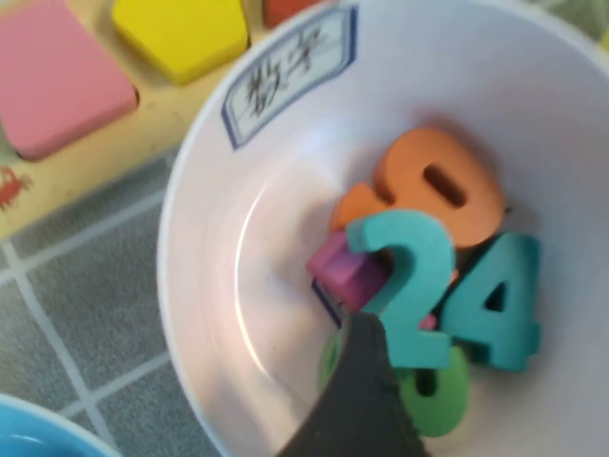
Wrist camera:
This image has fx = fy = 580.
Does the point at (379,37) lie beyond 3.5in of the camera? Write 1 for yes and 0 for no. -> 1
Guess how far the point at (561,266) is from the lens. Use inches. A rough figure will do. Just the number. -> 6
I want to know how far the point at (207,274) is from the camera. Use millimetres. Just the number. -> 152
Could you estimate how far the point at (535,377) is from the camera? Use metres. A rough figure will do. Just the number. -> 0.16
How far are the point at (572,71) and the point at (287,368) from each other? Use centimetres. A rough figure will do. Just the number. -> 11
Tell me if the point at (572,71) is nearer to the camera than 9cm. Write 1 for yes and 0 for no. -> 0
